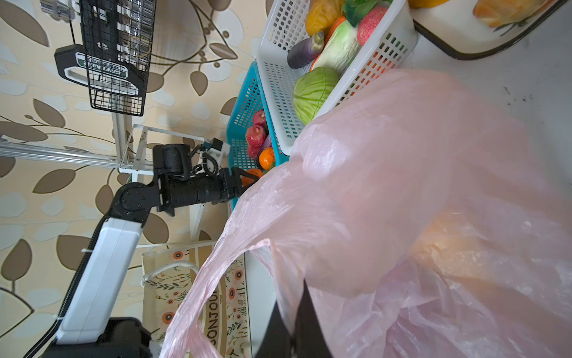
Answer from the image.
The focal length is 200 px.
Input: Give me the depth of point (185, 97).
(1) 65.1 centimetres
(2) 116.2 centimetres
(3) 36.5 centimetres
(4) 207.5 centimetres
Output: 1
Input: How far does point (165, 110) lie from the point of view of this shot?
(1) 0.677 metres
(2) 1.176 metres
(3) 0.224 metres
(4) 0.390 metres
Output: 1
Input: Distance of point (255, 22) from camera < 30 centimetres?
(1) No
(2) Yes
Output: 1
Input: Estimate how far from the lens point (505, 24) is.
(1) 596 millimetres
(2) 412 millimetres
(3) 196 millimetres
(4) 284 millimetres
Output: 3
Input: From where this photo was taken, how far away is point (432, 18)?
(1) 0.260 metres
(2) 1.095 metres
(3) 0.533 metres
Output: 1
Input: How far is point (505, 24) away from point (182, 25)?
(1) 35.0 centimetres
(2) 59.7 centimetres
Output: 2
